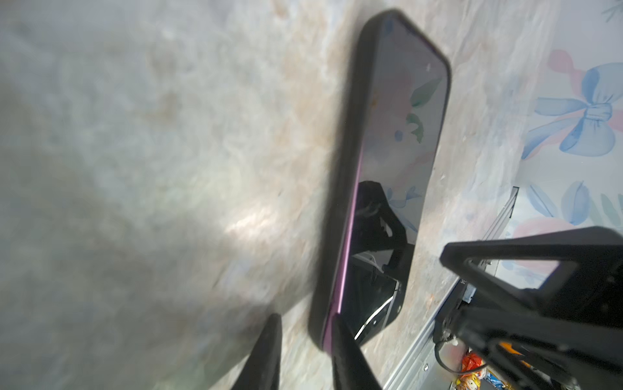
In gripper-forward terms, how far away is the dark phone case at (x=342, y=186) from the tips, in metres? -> Close to 0.026 m.
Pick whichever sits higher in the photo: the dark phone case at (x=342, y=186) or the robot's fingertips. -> The dark phone case at (x=342, y=186) is higher in the photo.
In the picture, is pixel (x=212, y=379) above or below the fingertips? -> Pixel (x=212, y=379) appears below the fingertips in the picture.
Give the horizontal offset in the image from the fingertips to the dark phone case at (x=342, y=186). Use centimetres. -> I'd say 1.7 cm right.
